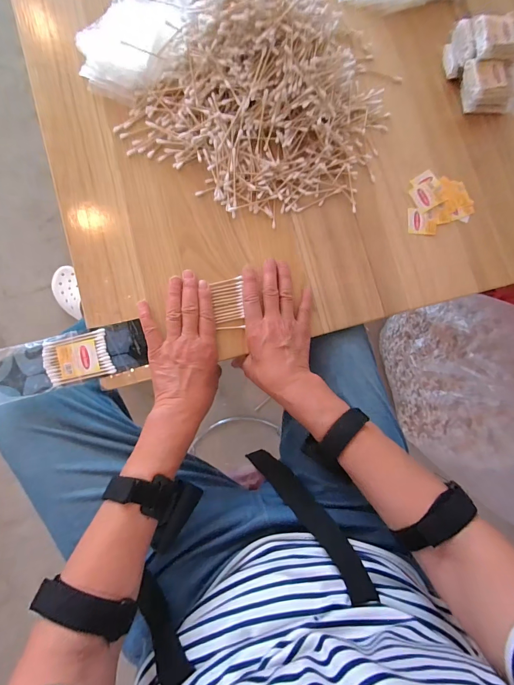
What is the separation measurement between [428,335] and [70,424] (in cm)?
86.8

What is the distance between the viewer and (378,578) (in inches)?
11.90

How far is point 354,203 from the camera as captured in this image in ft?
1.517

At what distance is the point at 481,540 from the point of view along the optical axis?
0.844 ft

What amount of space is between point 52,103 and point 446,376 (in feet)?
3.148

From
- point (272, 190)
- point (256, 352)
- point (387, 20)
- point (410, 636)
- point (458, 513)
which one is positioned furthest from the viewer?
point (387, 20)

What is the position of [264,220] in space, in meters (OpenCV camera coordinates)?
(0.010, -0.168, 0.449)

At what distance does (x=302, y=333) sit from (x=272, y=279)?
8.0 cm

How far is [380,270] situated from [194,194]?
280 millimetres

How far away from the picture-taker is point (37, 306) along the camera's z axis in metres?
0.889

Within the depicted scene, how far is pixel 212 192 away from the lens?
0.443 meters

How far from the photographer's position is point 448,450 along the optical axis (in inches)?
34.45

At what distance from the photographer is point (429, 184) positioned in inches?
19.06

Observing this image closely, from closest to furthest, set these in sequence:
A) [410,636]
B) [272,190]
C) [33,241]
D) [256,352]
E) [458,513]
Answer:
[410,636] < [458,513] < [256,352] < [272,190] < [33,241]

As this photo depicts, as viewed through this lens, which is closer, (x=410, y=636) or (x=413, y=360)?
(x=410, y=636)

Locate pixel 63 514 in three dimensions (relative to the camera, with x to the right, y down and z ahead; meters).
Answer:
(-0.224, 0.200, 0.378)

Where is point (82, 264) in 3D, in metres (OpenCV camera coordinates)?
(-0.220, -0.098, 0.412)

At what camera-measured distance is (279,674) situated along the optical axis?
21.7 centimetres

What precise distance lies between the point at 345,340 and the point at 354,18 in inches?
19.43

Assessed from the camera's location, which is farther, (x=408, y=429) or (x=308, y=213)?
(x=408, y=429)

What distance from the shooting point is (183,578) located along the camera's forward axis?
0.339 m

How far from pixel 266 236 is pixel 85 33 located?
356 millimetres

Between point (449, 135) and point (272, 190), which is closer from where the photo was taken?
point (272, 190)
